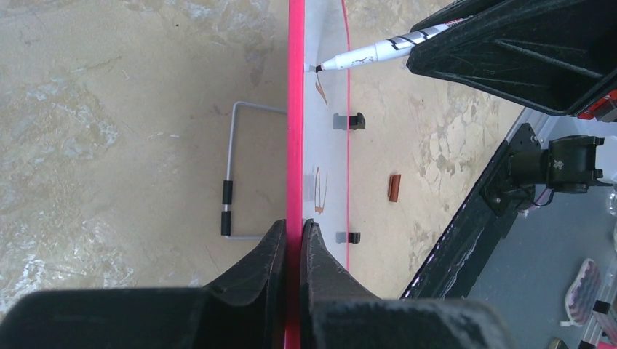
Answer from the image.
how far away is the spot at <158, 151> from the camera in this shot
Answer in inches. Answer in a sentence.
From the lens, the spot at <158, 151> is about 12.4 in away.
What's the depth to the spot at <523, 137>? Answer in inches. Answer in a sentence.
In this image, the depth of the spot at <523, 137> is roughly 24.2 in.
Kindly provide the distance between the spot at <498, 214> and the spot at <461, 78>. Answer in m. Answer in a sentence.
Between the spot at <498, 214> and the spot at <461, 78>, the distance is 0.512 m.
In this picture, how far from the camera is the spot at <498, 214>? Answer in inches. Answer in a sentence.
From the viewpoint of this photo, the spot at <498, 214> is 22.6 in away.
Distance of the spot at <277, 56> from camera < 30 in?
Yes.
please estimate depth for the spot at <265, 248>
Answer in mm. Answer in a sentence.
Relative to the camera, the spot at <265, 248> sits at a depth of 107 mm.
